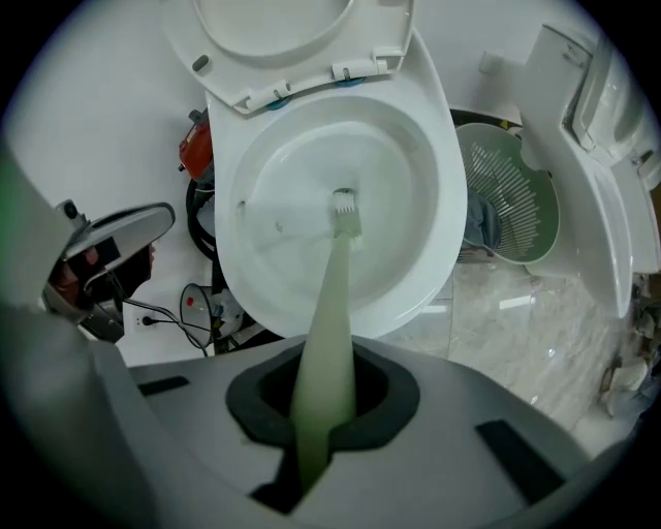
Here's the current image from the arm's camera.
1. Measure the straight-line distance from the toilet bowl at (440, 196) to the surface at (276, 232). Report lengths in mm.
approximately 278 mm
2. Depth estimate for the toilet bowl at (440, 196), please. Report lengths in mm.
approximately 141 mm
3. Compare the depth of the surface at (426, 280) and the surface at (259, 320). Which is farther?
the surface at (259, 320)
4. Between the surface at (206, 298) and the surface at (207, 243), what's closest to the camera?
the surface at (206, 298)
